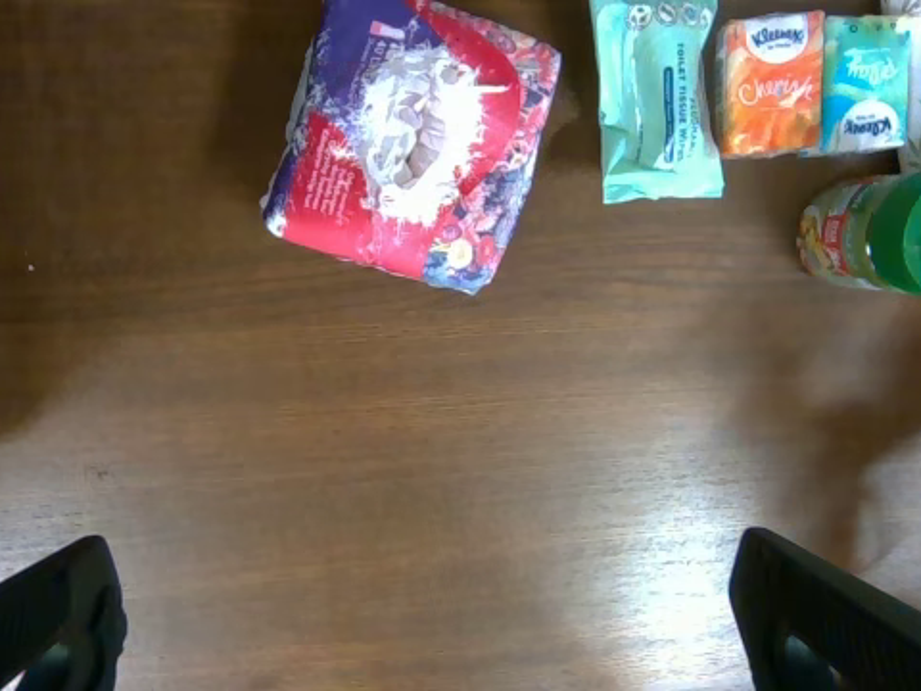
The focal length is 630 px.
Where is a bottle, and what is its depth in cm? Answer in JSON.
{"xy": [908, 233], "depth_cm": 31.9}
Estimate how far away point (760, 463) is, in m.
0.428
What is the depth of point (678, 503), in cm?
42.6
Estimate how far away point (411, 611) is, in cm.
42.0
